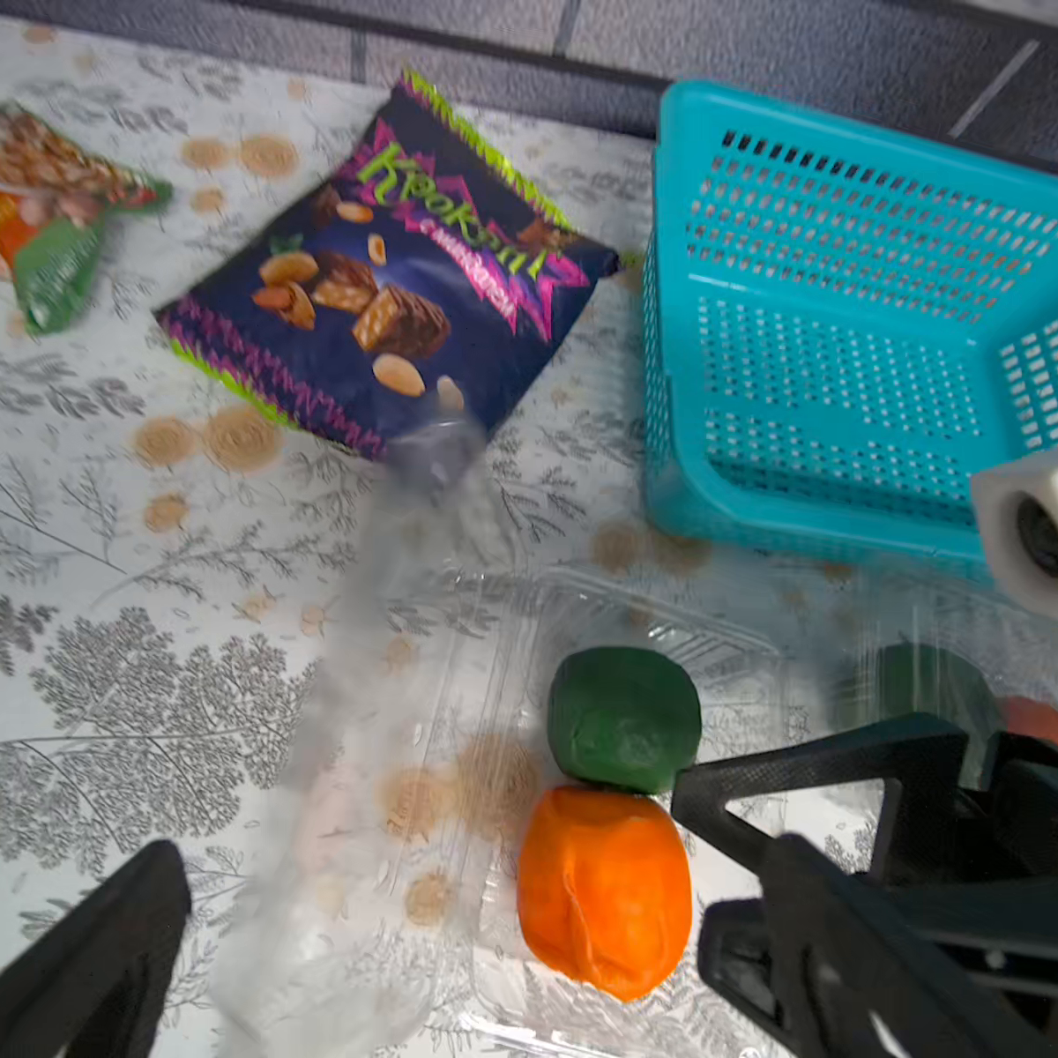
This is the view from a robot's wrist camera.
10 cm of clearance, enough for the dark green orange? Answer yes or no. Yes.
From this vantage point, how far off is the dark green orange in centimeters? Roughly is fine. 25
